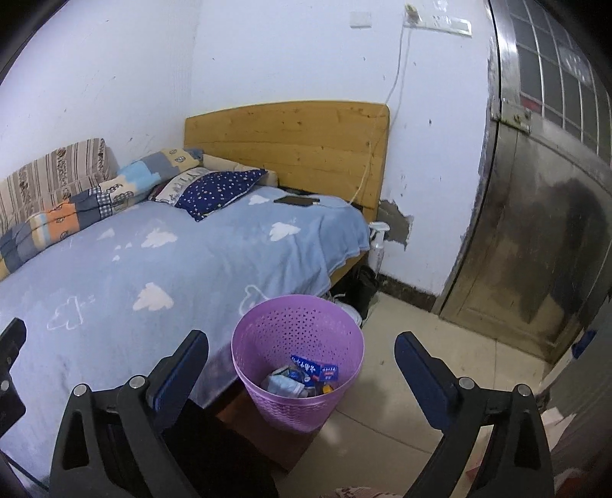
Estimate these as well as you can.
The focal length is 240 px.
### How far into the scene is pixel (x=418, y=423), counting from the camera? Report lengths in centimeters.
50.0

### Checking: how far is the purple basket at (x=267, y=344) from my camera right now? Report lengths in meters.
0.450

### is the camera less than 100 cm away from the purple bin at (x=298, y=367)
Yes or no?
Yes.

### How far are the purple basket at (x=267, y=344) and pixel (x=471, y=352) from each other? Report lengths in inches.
31.3

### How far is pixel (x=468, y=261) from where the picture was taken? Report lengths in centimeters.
70.7

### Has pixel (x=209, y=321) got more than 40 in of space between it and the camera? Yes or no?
No.

